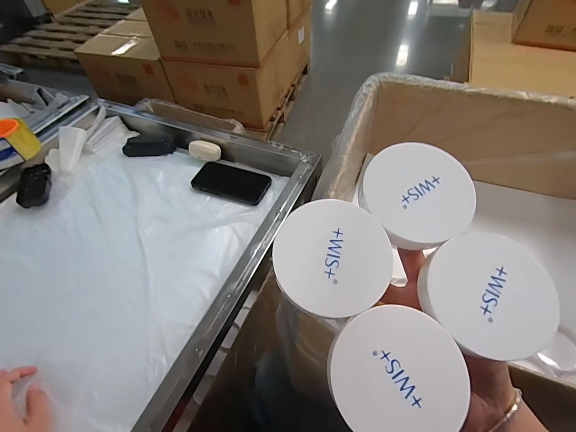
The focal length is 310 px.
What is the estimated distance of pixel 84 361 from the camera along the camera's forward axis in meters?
0.419

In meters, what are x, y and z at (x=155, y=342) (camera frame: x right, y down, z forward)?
(-0.183, 0.176, 0.425)

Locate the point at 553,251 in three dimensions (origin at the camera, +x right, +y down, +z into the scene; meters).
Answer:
(0.535, 0.073, 0.622)

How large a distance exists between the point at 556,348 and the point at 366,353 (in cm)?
55.2

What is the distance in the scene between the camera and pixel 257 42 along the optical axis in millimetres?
1378

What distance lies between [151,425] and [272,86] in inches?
65.50

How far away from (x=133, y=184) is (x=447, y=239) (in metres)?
0.601

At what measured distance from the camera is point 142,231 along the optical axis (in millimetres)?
546

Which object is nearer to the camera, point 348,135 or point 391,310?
point 391,310

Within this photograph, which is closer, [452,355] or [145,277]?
[452,355]

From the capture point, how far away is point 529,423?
0.746ft

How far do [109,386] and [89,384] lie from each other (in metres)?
0.029

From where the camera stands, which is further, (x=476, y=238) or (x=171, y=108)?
(x=171, y=108)

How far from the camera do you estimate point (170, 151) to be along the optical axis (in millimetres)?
690

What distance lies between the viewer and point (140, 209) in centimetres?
58.0

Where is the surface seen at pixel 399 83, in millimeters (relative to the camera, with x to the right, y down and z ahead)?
(212, -252, 592)

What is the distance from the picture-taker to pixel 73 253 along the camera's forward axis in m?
0.525

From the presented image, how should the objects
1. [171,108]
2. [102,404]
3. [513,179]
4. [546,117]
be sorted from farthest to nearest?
[171,108]
[513,179]
[546,117]
[102,404]

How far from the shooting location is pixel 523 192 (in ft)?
2.254

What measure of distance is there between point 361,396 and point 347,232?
0.097 m

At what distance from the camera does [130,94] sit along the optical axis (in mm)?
1850

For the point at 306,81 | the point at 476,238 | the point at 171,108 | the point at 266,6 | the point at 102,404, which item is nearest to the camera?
the point at 476,238

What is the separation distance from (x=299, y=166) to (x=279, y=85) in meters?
1.374
